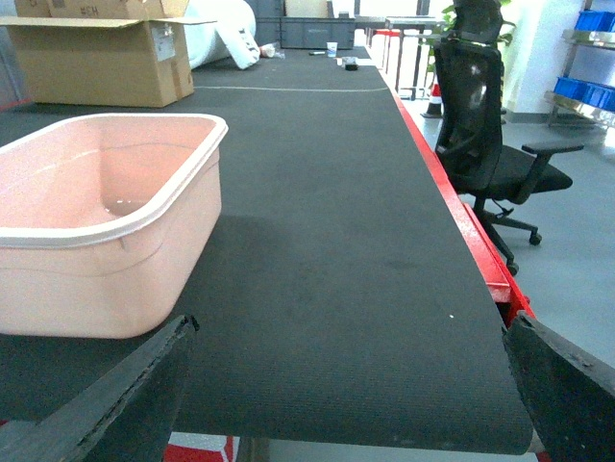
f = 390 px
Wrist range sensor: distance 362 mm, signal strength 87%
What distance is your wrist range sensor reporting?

362 mm

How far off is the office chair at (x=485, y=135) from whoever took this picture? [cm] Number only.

164.8

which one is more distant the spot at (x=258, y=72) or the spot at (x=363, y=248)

spot at (x=258, y=72)

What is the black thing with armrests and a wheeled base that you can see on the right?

An office chair

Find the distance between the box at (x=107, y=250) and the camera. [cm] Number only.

29.3

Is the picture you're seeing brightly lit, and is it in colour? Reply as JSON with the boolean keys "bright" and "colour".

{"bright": true, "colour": true}

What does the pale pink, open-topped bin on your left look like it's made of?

It looks like it's made of plastic.

